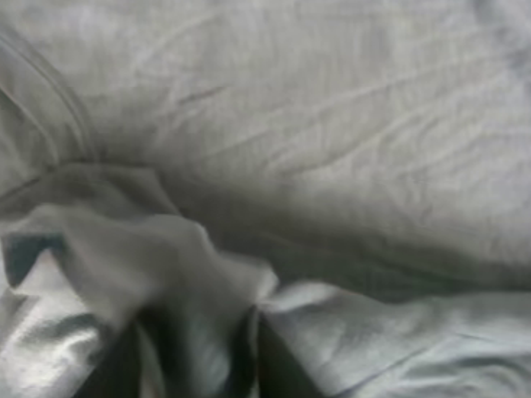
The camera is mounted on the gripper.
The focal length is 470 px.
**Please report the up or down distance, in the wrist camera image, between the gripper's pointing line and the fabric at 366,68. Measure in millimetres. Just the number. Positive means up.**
16

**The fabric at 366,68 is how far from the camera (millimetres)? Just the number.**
218

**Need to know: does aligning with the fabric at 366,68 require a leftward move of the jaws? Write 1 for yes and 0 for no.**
0

